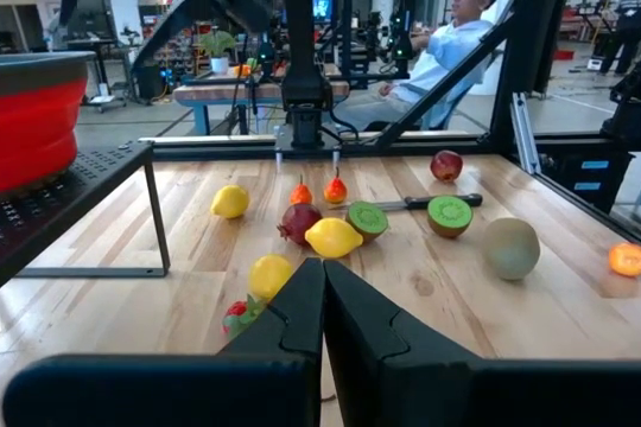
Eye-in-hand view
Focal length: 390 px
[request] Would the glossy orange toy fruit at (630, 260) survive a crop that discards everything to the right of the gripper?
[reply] no
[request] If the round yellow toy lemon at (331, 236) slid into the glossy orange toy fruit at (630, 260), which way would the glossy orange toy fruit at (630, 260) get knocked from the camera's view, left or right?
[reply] right
